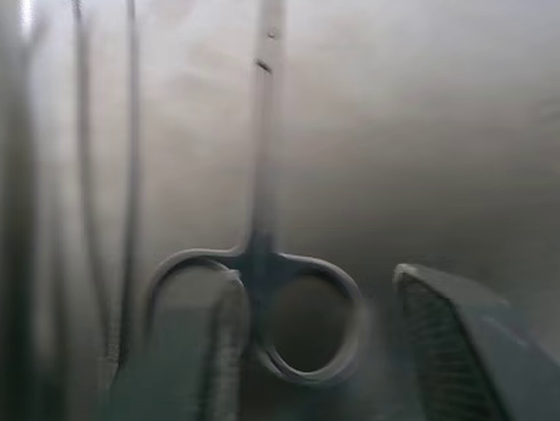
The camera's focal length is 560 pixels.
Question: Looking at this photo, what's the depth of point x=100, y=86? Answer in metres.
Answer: Around 0.126 metres.

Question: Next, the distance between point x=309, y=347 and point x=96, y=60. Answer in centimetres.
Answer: Around 8.0 centimetres.

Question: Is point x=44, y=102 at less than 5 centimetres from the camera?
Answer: No.

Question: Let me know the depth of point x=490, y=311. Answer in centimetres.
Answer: Around 7.6 centimetres.

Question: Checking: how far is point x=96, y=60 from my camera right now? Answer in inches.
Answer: Around 5.1 inches.

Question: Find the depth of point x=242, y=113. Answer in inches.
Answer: Around 5.1 inches.

